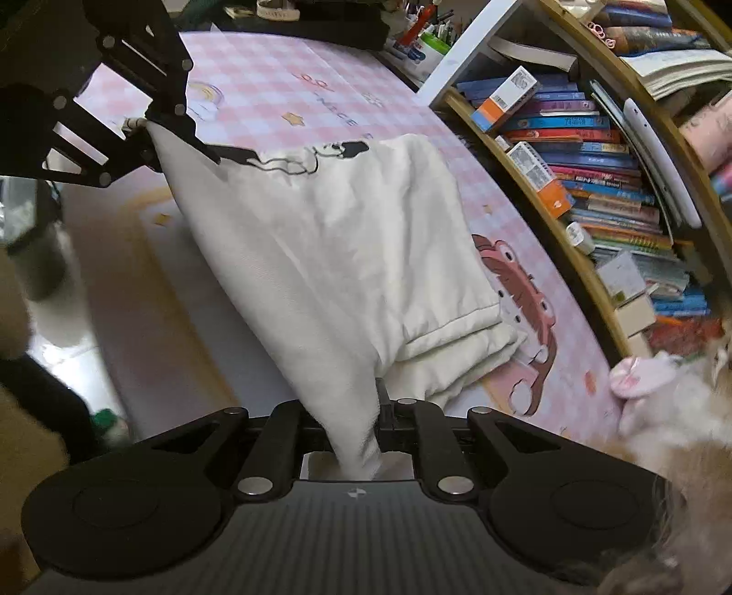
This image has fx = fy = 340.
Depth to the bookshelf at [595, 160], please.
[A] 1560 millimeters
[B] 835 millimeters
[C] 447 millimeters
[C] 447 millimeters

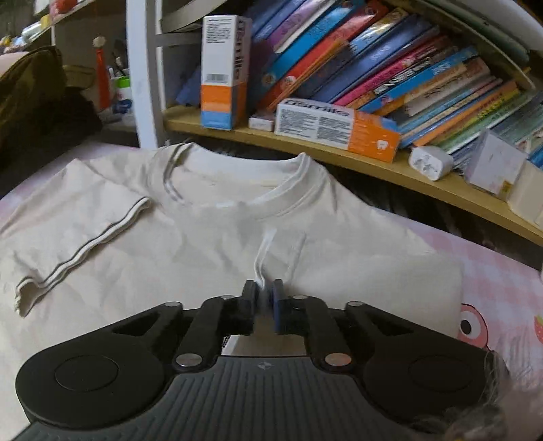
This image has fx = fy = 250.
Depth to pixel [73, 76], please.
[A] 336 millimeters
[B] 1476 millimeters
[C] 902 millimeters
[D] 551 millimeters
[A] 336 millimeters

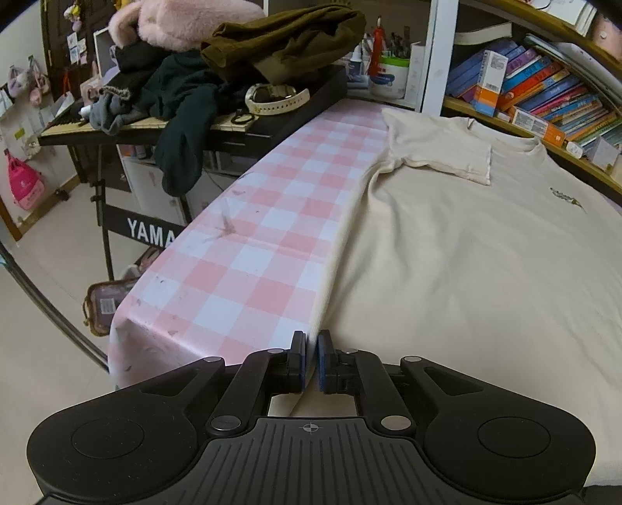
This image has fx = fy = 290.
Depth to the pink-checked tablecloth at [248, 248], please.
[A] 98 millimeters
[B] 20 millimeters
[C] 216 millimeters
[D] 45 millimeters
[C] 216 millimeters

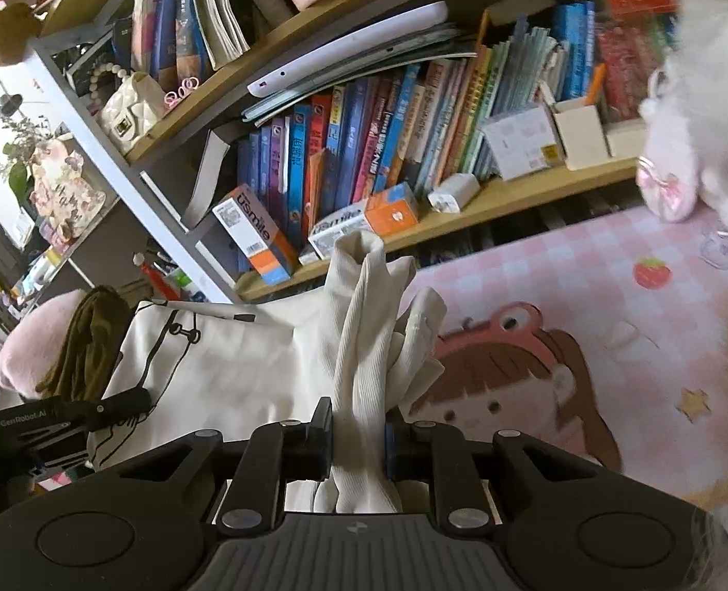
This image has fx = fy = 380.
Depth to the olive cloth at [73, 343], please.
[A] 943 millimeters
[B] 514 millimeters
[B] 514 millimeters

